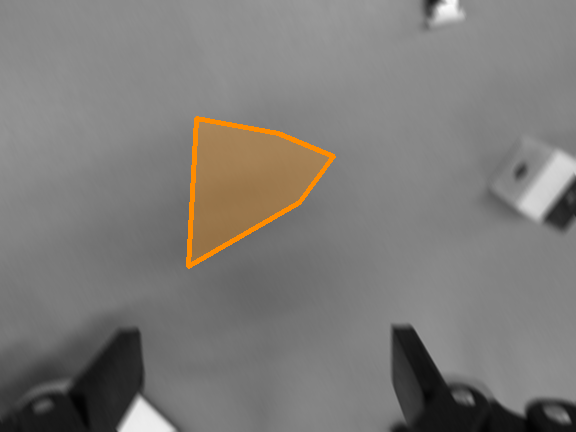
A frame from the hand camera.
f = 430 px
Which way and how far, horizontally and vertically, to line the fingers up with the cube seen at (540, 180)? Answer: right 27.7 cm; up 2.6 cm
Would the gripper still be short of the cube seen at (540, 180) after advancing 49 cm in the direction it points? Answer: no
